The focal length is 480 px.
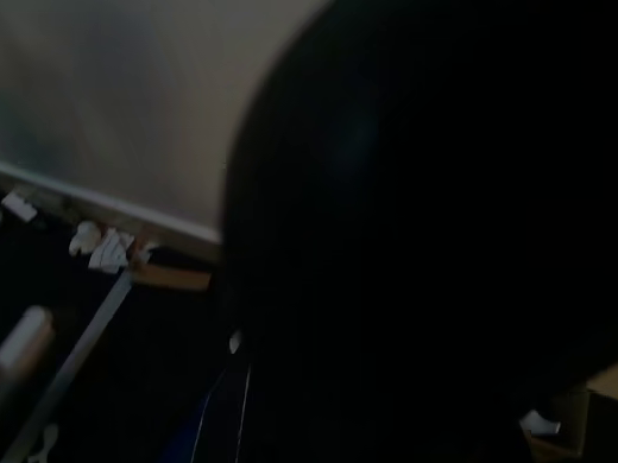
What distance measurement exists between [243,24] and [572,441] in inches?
21.39

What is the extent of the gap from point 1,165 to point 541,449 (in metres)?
0.902

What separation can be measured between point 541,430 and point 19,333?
652mm

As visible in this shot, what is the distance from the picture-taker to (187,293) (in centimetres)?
78.4

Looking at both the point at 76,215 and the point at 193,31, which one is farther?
the point at 76,215

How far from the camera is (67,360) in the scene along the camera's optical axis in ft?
2.383

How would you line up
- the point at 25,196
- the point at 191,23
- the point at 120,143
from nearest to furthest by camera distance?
the point at 191,23
the point at 120,143
the point at 25,196

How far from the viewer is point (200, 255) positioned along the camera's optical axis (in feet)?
2.623

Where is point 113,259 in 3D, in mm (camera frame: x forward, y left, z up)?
(798, 330, -46)

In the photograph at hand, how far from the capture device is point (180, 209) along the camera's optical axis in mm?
714

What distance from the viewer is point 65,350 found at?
2.408ft

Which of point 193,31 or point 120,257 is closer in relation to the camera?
point 193,31

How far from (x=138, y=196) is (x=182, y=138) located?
0.221 metres

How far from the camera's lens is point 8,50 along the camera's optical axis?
0.521 m

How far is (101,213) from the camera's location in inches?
31.41

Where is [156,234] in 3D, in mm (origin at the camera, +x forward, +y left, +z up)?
(797, 258, -4)

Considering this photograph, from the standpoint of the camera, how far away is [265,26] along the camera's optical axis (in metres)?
0.371

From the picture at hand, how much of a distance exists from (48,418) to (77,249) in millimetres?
270

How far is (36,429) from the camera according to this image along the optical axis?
67.2cm

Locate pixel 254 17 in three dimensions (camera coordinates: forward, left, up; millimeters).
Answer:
(367, 43, 168)

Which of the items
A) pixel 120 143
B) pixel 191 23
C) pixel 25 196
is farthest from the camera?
pixel 25 196

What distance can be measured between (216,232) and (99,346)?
0.833 feet

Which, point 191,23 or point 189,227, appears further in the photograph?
point 189,227
